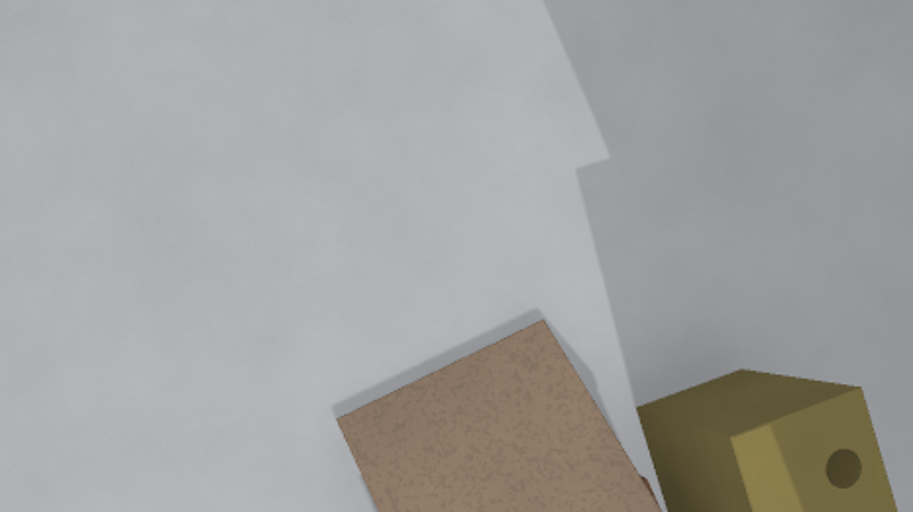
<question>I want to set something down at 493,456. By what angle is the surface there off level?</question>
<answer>31°</answer>
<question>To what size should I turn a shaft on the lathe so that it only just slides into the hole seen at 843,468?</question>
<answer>1.2 cm</answer>
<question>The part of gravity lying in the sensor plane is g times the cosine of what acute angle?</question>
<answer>80°</answer>
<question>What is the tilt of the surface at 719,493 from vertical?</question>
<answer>0°</answer>
